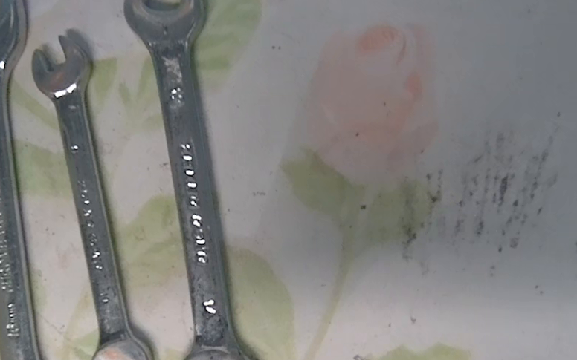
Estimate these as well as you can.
The distance between the camera and the surface at (523,291) comes out to 17.5cm.
The distance between the camera and the surface at (499,284) comes out to 17.6cm.
The distance between the camera and the surface at (95,120) comes out to 18.6cm.
The distance between the camera and the surface at (541,164) comes out to 17.9cm.
The distance between the camera and the surface at (382,234) comes out to 17.9cm.
